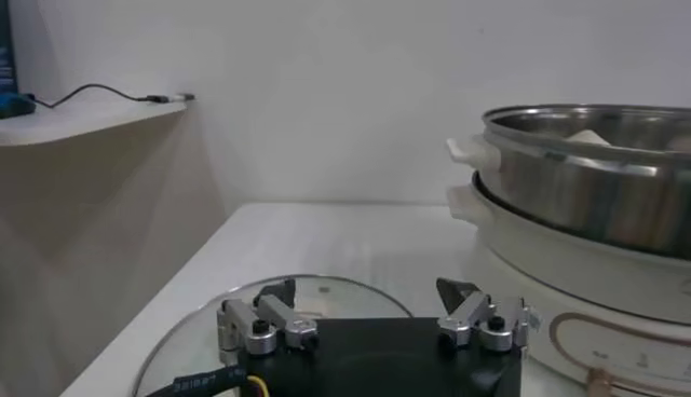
Between the point at column 396, row 332 and the point at column 284, row 177, the more distant from the lens is the point at column 284, row 177.
The point at column 309, row 233 has a depth from the camera of 612 millimetres.
Ranking the point at column 607, row 28 and the point at column 191, row 213 by depth, the farther comes out as the point at column 191, row 213.
The z-distance from the camera to the point at column 598, row 29 is 584 millimetres.
The point at column 574, row 199 sits 266 millimetres from the camera.
